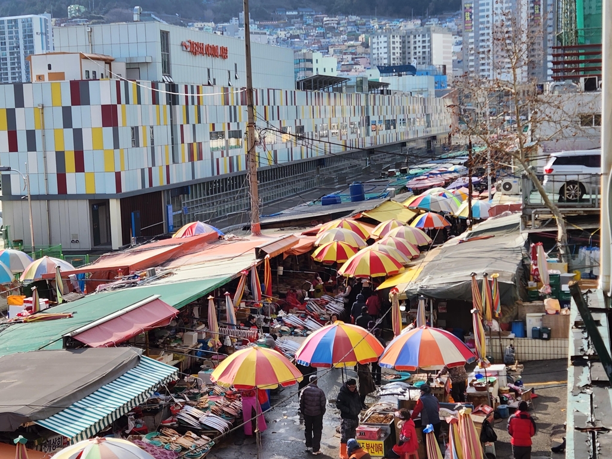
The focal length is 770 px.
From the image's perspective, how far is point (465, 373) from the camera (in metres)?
13.5

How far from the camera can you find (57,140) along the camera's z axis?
3744 centimetres

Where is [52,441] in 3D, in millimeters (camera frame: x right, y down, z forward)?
(-3146, 2635, 9523)

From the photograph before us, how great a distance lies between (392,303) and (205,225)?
12.7 meters

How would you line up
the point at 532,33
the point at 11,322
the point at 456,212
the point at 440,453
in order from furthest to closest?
the point at 456,212, the point at 532,33, the point at 11,322, the point at 440,453

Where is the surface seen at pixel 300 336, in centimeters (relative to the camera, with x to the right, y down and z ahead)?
(-11, 241, 1723)

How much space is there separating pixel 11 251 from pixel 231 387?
47.9ft

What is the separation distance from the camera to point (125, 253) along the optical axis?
2095cm

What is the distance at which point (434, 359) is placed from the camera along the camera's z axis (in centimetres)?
1155

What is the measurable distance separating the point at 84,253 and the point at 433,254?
67.8 ft

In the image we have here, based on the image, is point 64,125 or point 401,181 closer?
point 64,125

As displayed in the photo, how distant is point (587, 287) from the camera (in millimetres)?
12203

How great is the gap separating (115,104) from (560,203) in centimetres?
2375

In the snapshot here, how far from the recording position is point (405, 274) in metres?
19.3

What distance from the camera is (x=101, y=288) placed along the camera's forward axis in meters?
16.5

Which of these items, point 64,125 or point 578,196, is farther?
point 64,125

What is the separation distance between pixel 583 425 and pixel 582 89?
31.9 meters

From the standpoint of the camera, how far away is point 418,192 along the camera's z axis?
140 ft

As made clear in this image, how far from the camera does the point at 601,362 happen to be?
4.29 m

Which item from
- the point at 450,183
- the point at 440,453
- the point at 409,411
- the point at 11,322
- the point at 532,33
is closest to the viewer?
the point at 440,453

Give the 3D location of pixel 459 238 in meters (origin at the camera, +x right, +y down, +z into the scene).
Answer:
(4.74, 0.29, 23.77)

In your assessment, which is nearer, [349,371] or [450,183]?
[349,371]

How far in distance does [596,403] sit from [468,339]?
11832mm
